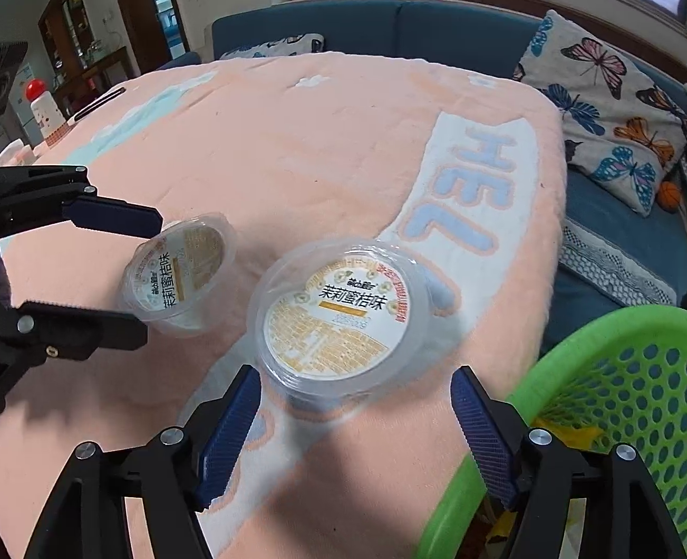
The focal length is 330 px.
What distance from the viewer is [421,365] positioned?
0.443 ft

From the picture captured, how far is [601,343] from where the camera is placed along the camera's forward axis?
0.111 metres

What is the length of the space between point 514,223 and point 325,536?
0.194 m

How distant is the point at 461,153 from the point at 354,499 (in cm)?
23.7

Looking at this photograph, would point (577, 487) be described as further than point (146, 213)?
No

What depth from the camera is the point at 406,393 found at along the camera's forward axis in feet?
0.421

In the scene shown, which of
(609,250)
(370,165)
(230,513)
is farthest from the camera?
(609,250)

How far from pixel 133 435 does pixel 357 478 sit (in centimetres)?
11.2

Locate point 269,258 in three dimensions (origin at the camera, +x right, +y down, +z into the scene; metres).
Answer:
(-0.042, -0.012, 0.181)

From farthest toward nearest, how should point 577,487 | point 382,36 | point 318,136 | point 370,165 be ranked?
point 382,36
point 318,136
point 370,165
point 577,487

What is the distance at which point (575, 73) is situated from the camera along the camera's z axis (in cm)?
60.1

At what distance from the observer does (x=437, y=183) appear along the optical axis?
20.8 centimetres

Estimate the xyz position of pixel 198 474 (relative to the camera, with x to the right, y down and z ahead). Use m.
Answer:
(-0.036, 0.047, 0.063)

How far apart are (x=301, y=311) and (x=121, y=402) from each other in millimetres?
115

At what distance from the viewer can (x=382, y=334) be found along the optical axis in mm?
112

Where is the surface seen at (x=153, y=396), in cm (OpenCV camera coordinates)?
(-9.7, 5.8, 13.7)

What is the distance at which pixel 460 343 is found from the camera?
13.8 centimetres

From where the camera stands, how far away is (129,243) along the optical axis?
0.208 m

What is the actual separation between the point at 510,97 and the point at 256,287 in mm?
341

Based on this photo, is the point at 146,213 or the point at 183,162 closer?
the point at 146,213

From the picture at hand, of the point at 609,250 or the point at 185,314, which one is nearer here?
the point at 185,314

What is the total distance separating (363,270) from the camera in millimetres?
131

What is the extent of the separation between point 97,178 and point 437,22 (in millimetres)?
1100
